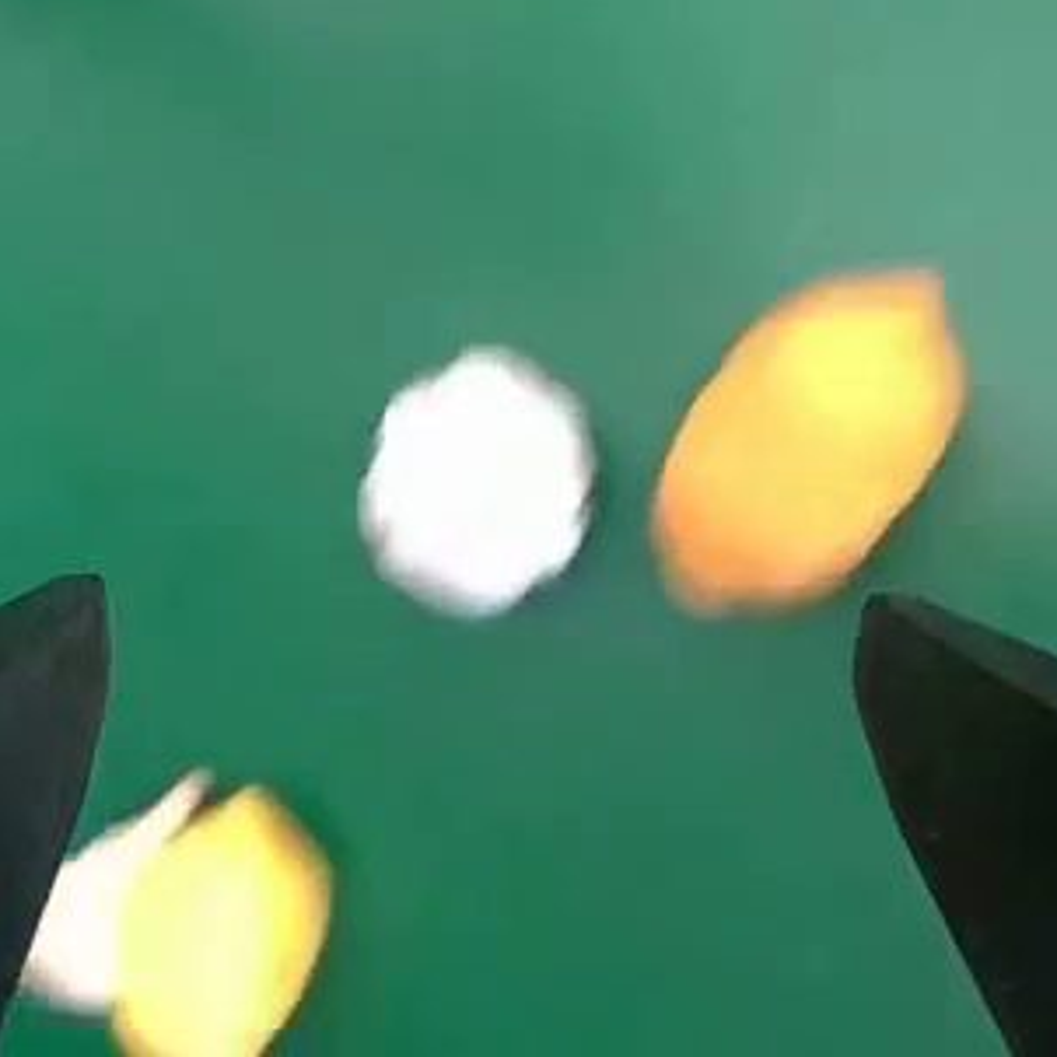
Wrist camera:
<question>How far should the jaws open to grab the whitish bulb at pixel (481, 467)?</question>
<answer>About 2.1 in</answer>
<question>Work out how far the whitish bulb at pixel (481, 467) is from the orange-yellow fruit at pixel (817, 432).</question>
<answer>About 3.0 in</answer>
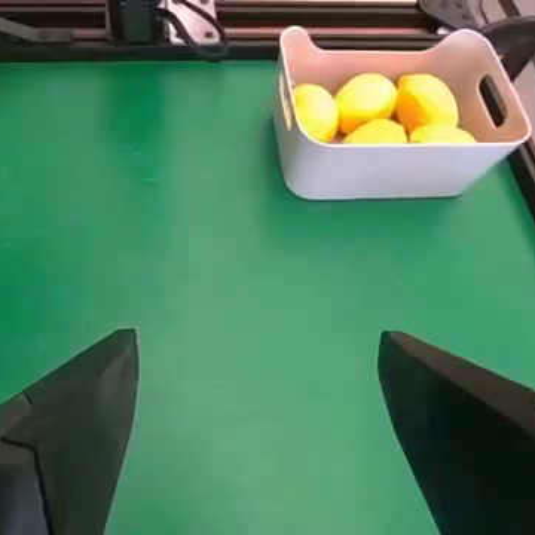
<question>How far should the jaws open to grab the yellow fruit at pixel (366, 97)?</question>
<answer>About 2.2 in</answer>
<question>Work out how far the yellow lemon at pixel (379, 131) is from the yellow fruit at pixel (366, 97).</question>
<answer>About 1.5 in</answer>
